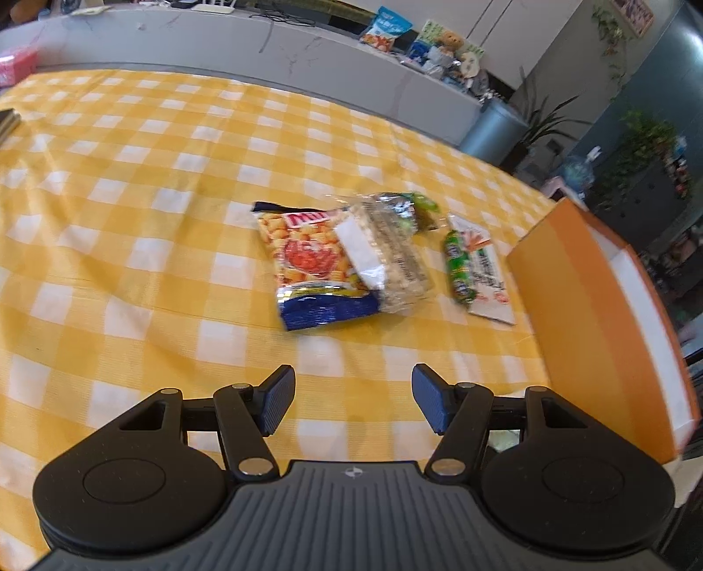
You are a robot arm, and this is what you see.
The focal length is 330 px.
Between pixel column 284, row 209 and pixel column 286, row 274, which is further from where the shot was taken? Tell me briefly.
Pixel column 284, row 209 is more distant.
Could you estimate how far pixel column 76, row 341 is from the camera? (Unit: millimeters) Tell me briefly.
About 141 millimetres.
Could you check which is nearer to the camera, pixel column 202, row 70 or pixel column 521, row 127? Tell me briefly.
The closer one is pixel column 202, row 70.
